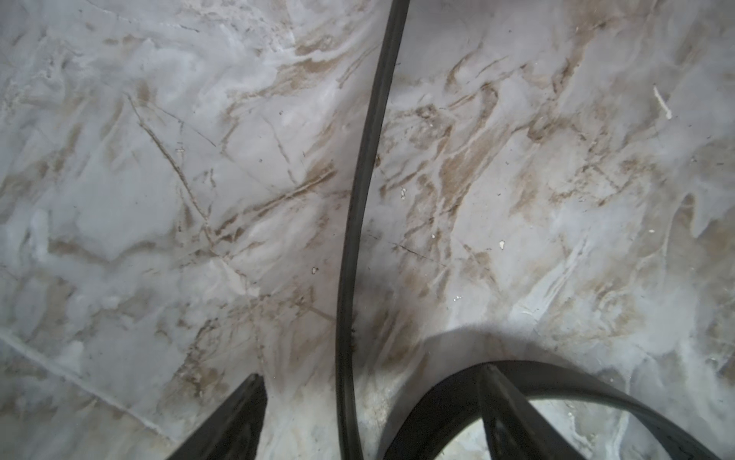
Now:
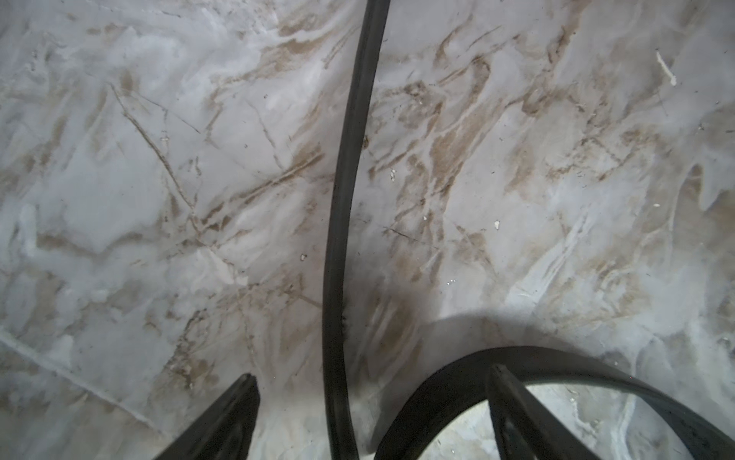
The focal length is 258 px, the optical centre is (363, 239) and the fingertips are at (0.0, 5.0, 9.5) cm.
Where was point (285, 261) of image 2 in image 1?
[296, 274]
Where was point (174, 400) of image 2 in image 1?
[184, 407]
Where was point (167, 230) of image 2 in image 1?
[180, 240]
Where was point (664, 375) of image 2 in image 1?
[656, 392]
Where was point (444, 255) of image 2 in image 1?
[451, 272]
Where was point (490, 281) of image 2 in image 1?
[494, 299]
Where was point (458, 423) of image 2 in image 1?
[462, 435]
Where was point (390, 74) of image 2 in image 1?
[402, 96]
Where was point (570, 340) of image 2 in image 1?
[569, 357]
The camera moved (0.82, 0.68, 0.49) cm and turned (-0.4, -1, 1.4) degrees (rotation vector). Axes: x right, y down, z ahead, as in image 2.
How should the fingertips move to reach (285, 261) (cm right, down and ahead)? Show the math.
In image 1: (296, 274)
Lens distortion: small
Without the rotation = (296, 274) rotated by (0.4, 1, -1.4) degrees = (302, 274)
Parallax in x = 302 - 285 = 17 px
Pixels from centre = 302 - 363 = -61 px
Depth = (focal length * move right - pixels from centre * move ahead) / parallax = (258 * 0.82 - (-61) * 0.49) / 17 = (211.56 - (-29.89)) / 17 = 241.45 / 17 = 14.2 cm
Right of the camera = (x - centre x) * depth / focal length = (285 - 363) * 14.2 / 258 = -4.3 cm
Down from the camera = (y - centre y) * depth / focal length = (261 - 239) * 14.2 / 258 = 1.2 cm
From the fingertips = (right, down, depth) - fingertips = (-4.3, 1.2, 14.2) - (0.0, 5.0, 9.5) = (-4.3, -3.8, 4.7) cm
Between the fingers? no
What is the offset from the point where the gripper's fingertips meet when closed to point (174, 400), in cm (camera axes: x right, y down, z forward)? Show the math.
In image 1: (184, 407)
Lens distortion: small
Without the rotation = (184, 407) rotated by (0.4, 1, -1.4) degrees = (195, 407)
Parallax in x = 195 - 174 = 21 px
Pixels from centre = 195 - 363 = -168 px
Depth = (focal length * move right - pixels from centre * move ahead) / parallax = (258 * 0.82 - (-168) * 0.49) / 21 = (211.56 - (-82.32)) / 21 = 293.88 / 21 = 14.0 cm
Right of the camera ≈ -10.3 cm
Down from the camera ≈ 8.2 cm
From the fingertips = (right, down, depth) - fingertips = (-10.3, 8.2, 14.0) - (0.0, 5.0, 9.5) = (-10.3, 3.2, 4.5) cm
Between the fingers? no
